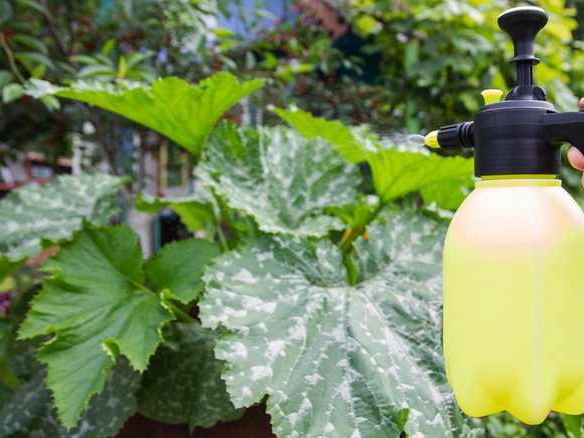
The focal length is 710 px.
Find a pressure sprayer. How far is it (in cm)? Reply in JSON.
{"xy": [528, 247], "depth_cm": 48.2}
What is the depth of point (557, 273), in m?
0.488
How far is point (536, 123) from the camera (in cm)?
50.5
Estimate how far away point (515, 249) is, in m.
0.483
